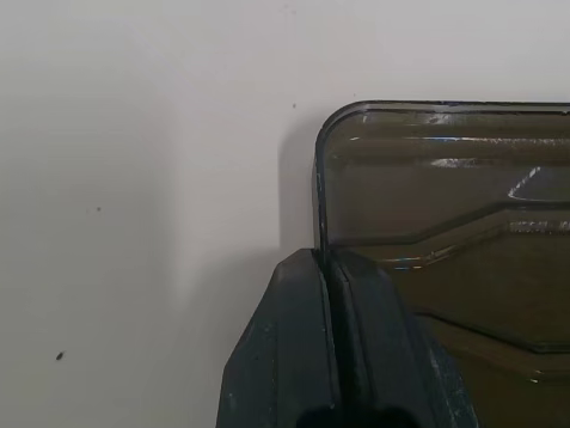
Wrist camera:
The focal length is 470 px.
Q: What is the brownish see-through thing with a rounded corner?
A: A tinted plastic lid or tray
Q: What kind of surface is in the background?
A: A plain, whitish surface with a few dark specks
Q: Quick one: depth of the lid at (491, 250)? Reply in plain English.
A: Along the camera's viewing axis, the lid at (491, 250) is 108mm out.
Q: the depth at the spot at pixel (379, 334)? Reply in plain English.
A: The estimated depth of the spot at pixel (379, 334) from the camera is 66mm.
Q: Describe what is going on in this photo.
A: A dark gripper reaches in from the bottom, with its two fingers on either side of the edge of a translucent, smoky brown plastic item. The item has a rounded corner and molded ridges, and it runs out of view on the right. The pale background is mostly bare apart from a few small dark specks.
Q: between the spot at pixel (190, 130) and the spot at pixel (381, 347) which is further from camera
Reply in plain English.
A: As for the spot at pixel (190, 130) and the spot at pixel (381, 347), the farther away is the spot at pixel (190, 130).
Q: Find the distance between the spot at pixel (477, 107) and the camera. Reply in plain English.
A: Relative to the camera, the spot at pixel (477, 107) sits at a depth of 116mm.
